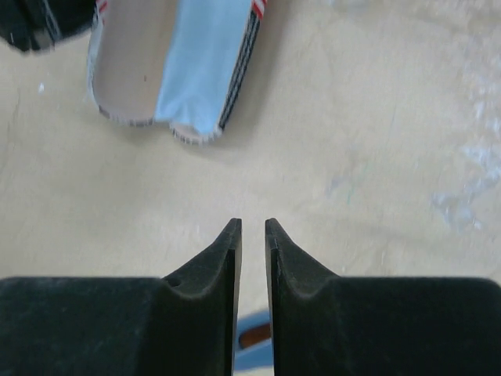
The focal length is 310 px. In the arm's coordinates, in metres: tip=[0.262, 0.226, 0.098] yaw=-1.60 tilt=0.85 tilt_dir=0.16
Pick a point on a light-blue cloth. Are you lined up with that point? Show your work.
Light-blue cloth: pixel (209, 27)
Where the gripper would land if lowered straight down: (278, 205)
Error right in the picture ~ -0.044 m
Error up in the picture ~ 0.126 m
Picture right, in the arm's axes = (cos(yaw), sin(yaw)) = (cos(-1.60), sin(-1.60)) = (-0.029, -1.000)
Picture up, in the arm's axes = (-sin(yaw), cos(yaw)) = (1.000, -0.029)
Move = error right * picture right + error up * picture up = -0.044 * (-0.029, -1.000) + 0.126 * (1.000, -0.029) = (0.127, 0.040) m
Target = tip + move = (0.262, 0.226) + (0.127, 0.040) = (0.389, 0.266) m
Distance to move = sqrt(0.127**2 + 0.040**2) = 0.133 m
Lined up (within 0.02 m)? 0.133 >= 0.02, so no
